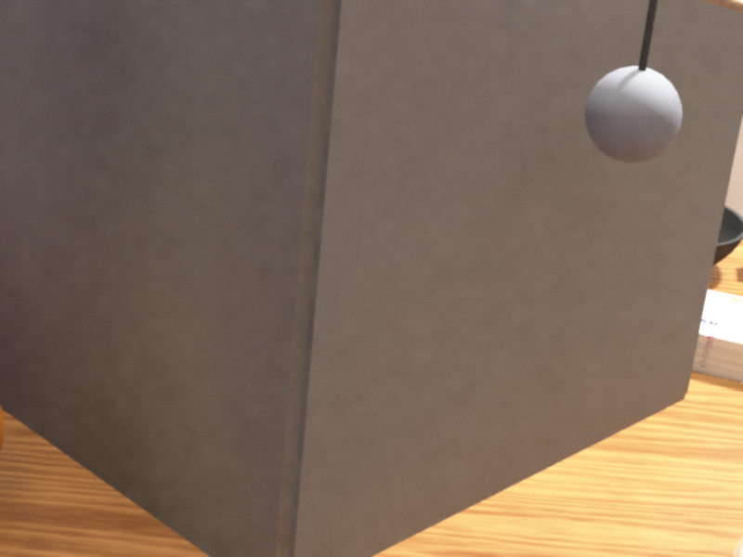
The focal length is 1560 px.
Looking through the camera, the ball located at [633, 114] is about 67.3 cm away.
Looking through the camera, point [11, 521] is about 76.5 cm away.
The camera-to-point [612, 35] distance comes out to 75.6 cm.
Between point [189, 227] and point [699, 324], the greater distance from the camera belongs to point [699, 324].
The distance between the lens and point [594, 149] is 78.1 cm.
